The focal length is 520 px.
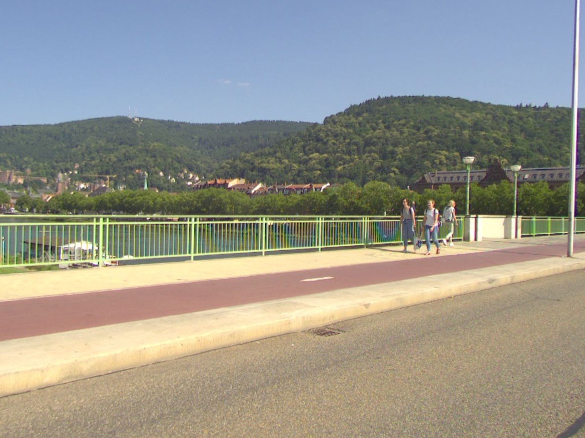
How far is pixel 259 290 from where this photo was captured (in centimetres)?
831

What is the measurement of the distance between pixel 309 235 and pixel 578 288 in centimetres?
654

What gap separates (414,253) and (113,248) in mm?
9261

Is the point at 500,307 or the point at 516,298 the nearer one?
the point at 500,307

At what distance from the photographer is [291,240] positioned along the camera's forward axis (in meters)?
14.8

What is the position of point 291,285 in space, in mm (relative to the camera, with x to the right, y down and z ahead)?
(-38, 1099, 9087)

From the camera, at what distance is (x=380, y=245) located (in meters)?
18.5

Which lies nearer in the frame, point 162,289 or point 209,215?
point 162,289

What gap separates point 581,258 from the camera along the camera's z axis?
1714 cm

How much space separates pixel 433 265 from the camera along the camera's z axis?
43.2 feet

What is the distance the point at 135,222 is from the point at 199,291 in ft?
11.7

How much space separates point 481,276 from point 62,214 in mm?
8584

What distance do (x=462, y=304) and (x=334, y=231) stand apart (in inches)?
288

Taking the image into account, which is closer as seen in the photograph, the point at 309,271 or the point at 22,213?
the point at 22,213

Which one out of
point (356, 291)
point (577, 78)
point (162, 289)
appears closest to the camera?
point (162, 289)

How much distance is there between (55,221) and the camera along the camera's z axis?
959cm

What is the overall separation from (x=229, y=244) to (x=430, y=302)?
5.32 meters

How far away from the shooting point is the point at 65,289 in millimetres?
7551

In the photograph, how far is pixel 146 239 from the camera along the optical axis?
36.7 feet

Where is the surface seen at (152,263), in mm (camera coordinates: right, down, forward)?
(-3068, 947, 11107)

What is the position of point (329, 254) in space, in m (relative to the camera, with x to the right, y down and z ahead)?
(0.97, 0.95, 14.84)

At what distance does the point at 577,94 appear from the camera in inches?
702

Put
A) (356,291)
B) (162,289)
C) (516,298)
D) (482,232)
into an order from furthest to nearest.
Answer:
1. (482,232)
2. (516,298)
3. (356,291)
4. (162,289)
